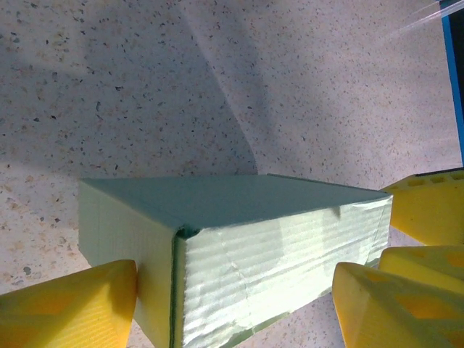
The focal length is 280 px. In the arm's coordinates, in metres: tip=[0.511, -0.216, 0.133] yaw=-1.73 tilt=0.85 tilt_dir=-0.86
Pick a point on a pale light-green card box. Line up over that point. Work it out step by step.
Pale light-green card box: at (275, 261)
Going straight down, the gripper lands at: (235, 277)
Offset right in the picture ≈ 0.016 m
Offset up in the picture ≈ 0.004 m
Picture right, in the arm's axes = (cos(yaw), sin(yaw)) = (cos(-1.73), sin(-1.73)) = (-0.159, -0.987)
Picture up, in the arm's axes = (-sin(yaw), cos(yaw)) = (0.987, -0.159)
Move = offset right × picture right + offset up × picture up = 0.016 × (-0.159, -0.987) + 0.004 × (0.987, -0.159) = (0.001, -0.016) m
Goal = tip + move = (0.511, -0.216) + (0.001, -0.016) = (0.512, -0.232) m
Distance to move = √(0.001² + (-0.016)²) = 0.016 m
Lined up before moving (within 0.02 m)? 0.016 < 0.02, so yes
